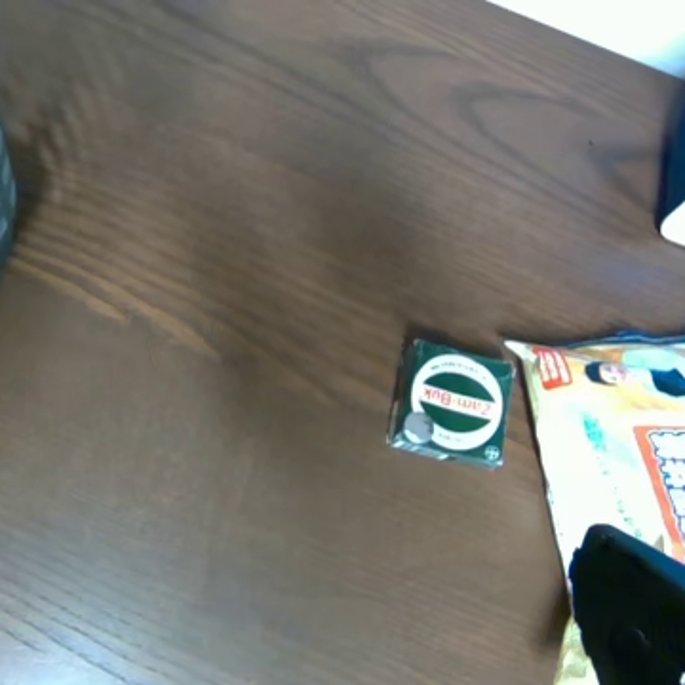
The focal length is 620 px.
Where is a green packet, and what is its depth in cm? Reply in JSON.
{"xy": [451, 383], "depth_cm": 35.9}
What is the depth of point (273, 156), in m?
0.42
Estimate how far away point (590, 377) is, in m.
0.34
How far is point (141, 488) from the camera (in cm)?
35.0
